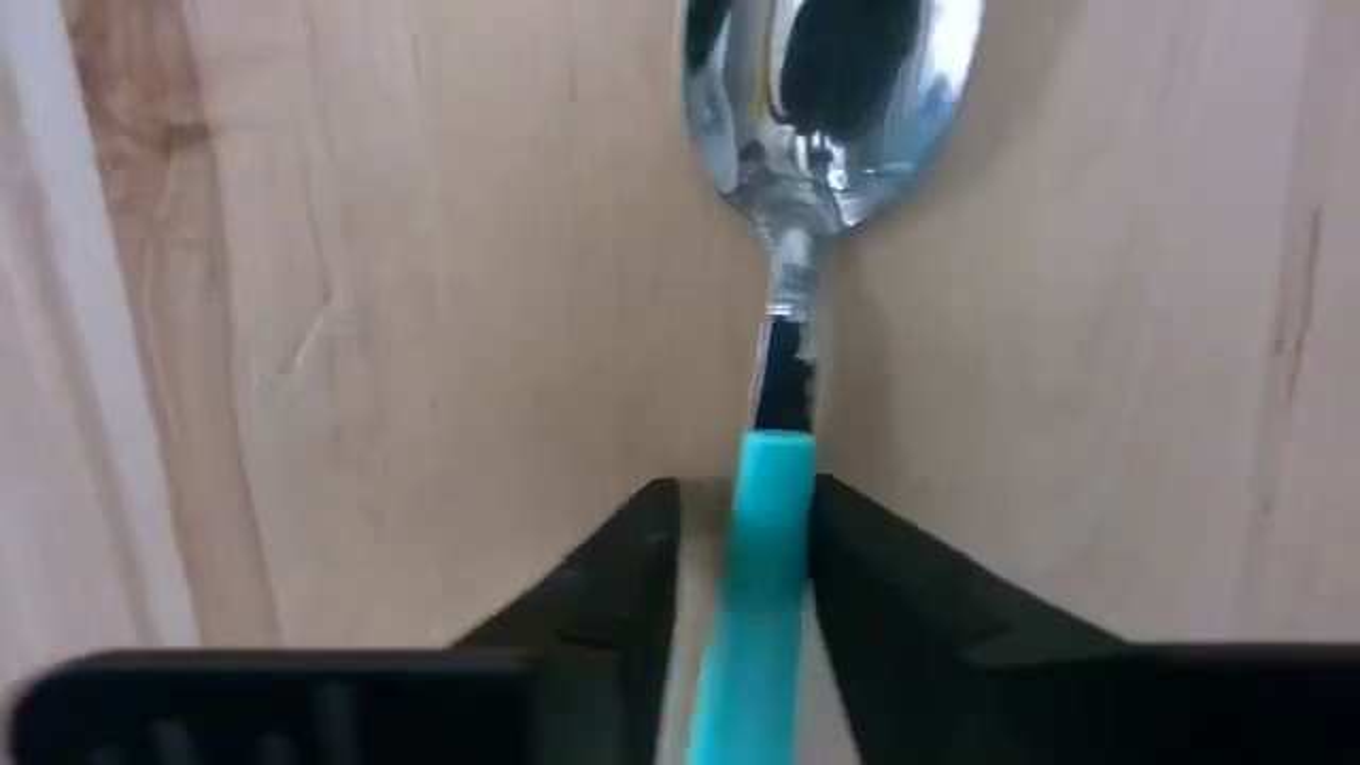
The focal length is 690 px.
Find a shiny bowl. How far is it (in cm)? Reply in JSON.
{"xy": [834, 96], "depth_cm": 8.8}
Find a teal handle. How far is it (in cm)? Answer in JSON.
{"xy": [770, 532], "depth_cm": 9.3}
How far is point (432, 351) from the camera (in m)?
0.102
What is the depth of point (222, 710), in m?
0.035
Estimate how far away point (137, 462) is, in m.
0.101
